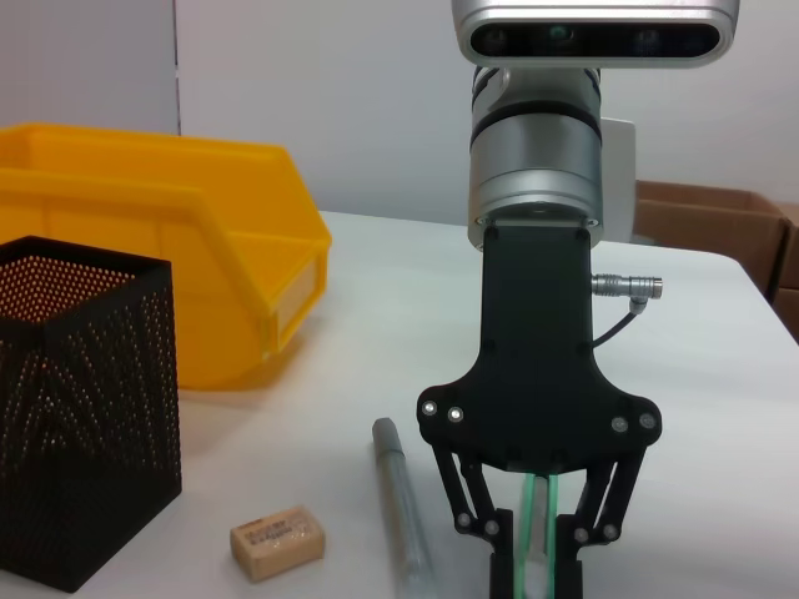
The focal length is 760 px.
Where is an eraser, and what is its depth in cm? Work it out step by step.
Location: (277, 543)
Edge pixels: (234, 559), (321, 526)
Size in pixels = sqrt((321 - 234)^2 + (559 - 526)^2) = 93 px
Actual size ≈ 3.6 cm
Depth = focal length * actual size / size in pixels = 760 * 3.6 / 93 = 29.4 cm
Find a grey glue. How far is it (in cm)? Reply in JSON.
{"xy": [400, 512], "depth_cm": 32.4}
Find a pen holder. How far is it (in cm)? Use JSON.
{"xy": [75, 399], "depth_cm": 26.8}
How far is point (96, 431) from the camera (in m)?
0.283
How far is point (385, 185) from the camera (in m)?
0.892
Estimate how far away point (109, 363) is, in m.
0.281
